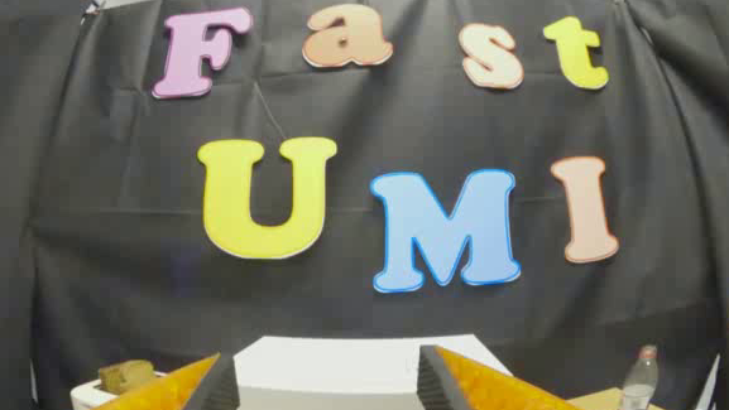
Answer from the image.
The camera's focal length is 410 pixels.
Which object, the spot at pixel [585, 110] or the spot at pixel [365, 304], has more distance to the camera?
The spot at pixel [585, 110]
What distance is there between the spot at pixel [365, 304] and the spot at pixel [116, 15]?
1362 millimetres
How far does the spot at pixel [81, 54] sit from the spot at pixel [10, 274]?
822 millimetres
I'd like the distance from the camera to the spot at pixel [116, 217].
887 millimetres
Quick one: the spot at pixel [116, 15] or the spot at pixel [337, 259], which is farther out from the camera?
The spot at pixel [116, 15]
Can you tell if the spot at pixel [81, 54] is more than 1900 millimetres away from the camera? (Y/N)
N
